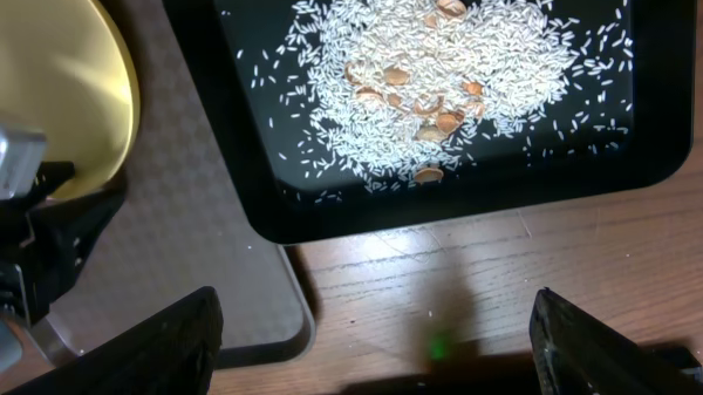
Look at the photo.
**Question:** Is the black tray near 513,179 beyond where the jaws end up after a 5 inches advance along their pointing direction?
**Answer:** yes

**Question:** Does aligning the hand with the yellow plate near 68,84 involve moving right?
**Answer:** no

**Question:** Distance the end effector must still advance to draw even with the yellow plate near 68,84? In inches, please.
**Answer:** Approx. 8.5 inches.

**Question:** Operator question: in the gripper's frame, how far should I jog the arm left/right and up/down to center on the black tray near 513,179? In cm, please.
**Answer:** Shift 9.7 centimeters right and 3.6 centimeters down.

